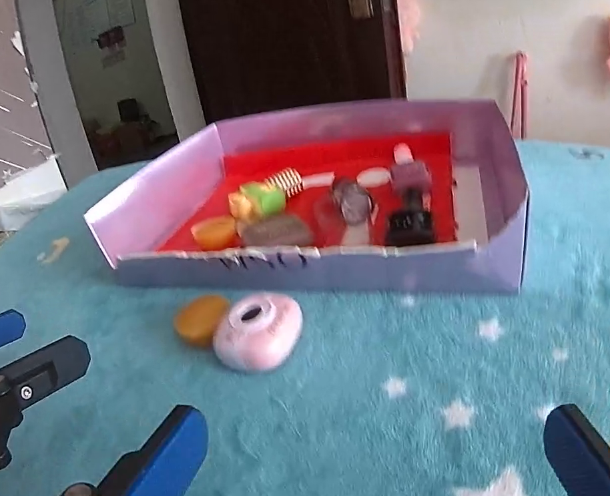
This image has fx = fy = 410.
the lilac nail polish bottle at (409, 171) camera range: 13 inches.
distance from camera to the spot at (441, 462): 6 inches.
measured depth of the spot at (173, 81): 61 inches.
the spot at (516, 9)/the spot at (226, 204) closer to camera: The spot at (226, 204).
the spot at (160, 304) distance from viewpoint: 12 inches.
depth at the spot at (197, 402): 8 inches.
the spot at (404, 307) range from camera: 9 inches.
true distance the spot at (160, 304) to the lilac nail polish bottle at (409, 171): 9 inches.
